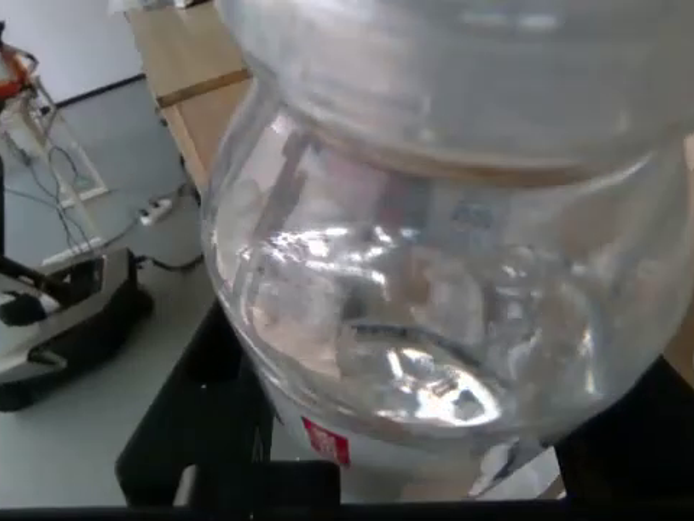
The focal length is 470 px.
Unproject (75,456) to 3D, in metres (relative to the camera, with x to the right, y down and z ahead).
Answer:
(-0.780, 0.564, 1.359)

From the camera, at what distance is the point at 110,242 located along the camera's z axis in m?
2.284

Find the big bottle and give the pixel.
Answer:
(443, 290)

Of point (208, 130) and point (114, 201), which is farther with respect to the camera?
point (114, 201)

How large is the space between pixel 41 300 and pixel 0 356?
0.241 m

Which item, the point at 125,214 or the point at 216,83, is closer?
the point at 216,83

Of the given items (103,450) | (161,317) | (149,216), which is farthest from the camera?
(149,216)

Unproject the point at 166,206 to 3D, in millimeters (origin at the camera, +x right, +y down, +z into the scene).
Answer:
(-895, -270, 2351)

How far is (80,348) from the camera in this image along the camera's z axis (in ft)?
5.054

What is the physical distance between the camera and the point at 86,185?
9.362 ft

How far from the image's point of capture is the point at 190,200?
2356mm

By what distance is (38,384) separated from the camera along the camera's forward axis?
5.117 feet

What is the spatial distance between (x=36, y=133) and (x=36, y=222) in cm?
55.3

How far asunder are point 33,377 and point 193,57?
122.1cm

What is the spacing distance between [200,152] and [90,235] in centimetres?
189.3

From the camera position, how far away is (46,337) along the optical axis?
1484mm

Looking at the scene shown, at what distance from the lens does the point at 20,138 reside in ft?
7.164

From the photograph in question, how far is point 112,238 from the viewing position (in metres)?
2.305
